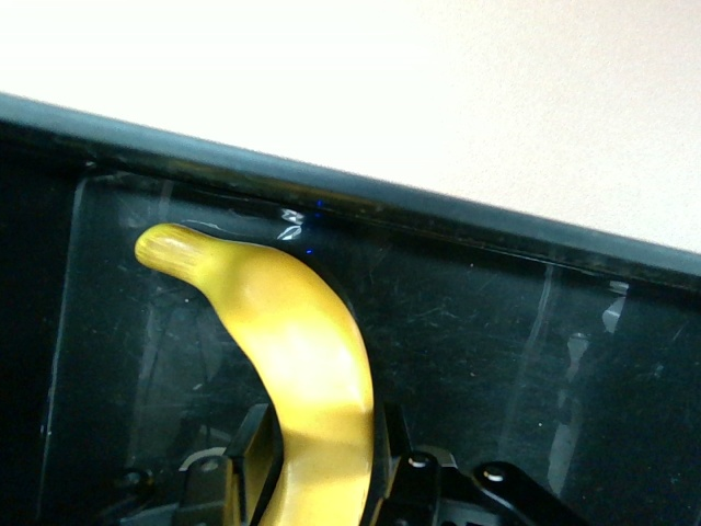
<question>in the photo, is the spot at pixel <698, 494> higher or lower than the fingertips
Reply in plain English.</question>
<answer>In the photo, the spot at pixel <698, 494> appears lower than the fingertips.</answer>
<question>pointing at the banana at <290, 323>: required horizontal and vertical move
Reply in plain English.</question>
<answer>You'd go 1.0 cm left and 4.6 cm up.</answer>
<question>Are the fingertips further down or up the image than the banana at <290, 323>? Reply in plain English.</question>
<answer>In the image, the fingertips appear further down.</answer>
